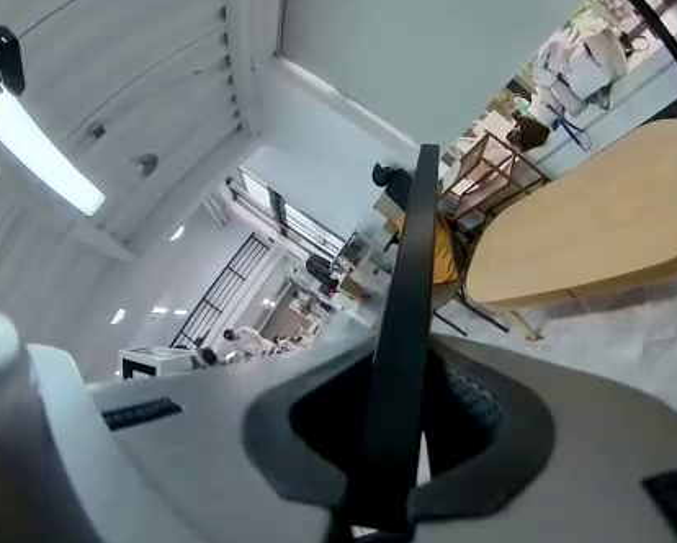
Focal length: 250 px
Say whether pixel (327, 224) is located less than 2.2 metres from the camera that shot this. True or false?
false

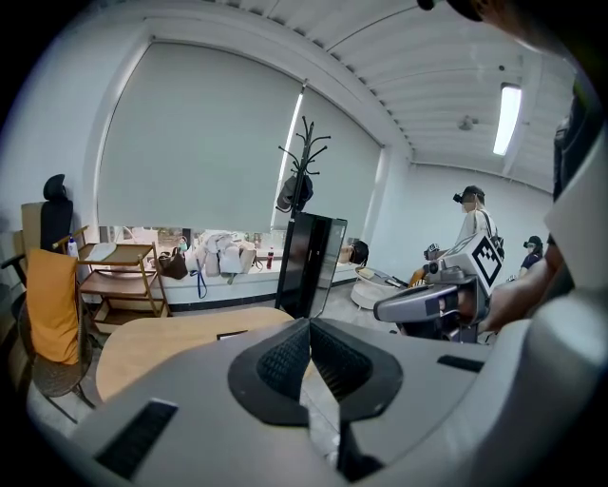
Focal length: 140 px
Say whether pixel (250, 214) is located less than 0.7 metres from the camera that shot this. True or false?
false

